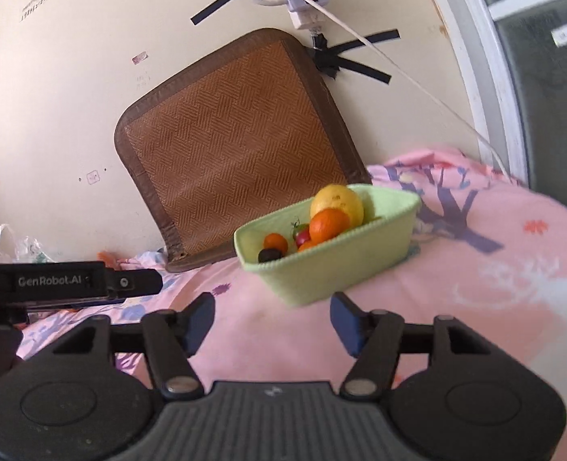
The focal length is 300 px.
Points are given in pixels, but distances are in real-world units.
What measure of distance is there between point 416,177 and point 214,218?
14.02 inches

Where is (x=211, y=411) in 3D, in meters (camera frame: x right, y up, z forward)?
(-0.013, -0.034, 0.048)

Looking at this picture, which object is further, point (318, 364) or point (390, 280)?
point (390, 280)

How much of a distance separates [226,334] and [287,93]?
1.238ft

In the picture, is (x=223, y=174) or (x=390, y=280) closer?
(x=390, y=280)

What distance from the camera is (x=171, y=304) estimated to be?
1.083 feet

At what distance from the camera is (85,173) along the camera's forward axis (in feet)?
1.765

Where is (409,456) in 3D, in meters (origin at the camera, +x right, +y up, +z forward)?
(0.022, -0.038, 0.037)

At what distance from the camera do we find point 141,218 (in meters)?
0.568

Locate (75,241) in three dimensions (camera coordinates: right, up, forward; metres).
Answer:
(-0.494, -0.027, 0.595)

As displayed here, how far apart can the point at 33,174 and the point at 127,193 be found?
0.981 ft

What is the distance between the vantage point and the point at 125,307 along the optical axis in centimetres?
39.0

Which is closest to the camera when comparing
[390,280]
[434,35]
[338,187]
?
[390,280]

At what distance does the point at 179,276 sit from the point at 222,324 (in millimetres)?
210

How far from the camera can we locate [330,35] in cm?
43.6

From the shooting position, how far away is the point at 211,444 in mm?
40

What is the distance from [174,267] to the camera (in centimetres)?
49.3

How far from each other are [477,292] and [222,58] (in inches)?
19.19

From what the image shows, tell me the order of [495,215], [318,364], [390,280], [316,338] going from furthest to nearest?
[495,215] > [390,280] > [316,338] > [318,364]

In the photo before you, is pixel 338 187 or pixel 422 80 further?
pixel 422 80

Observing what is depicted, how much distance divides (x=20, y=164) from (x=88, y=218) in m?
0.270

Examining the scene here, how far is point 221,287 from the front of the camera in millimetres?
355

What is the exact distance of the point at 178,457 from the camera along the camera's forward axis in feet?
0.118
